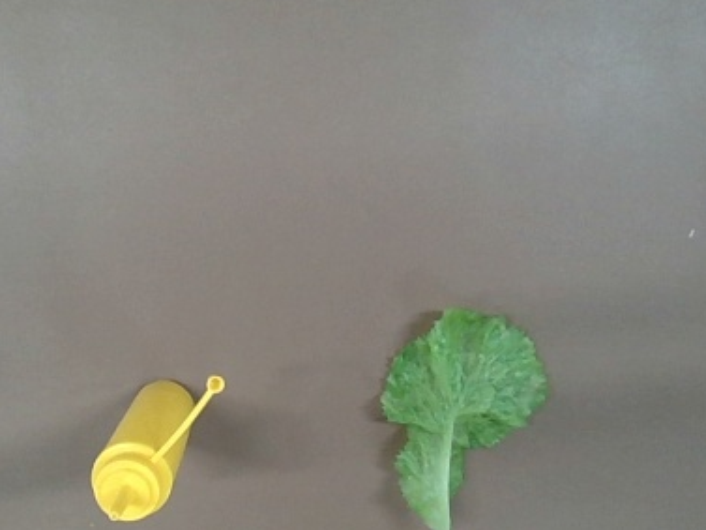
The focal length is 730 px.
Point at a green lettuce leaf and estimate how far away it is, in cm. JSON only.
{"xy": [467, 382], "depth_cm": 53.8}
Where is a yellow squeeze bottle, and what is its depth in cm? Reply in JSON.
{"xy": [135, 471], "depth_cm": 41.4}
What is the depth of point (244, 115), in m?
0.52
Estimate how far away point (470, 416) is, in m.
0.55
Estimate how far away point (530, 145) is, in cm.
52.5
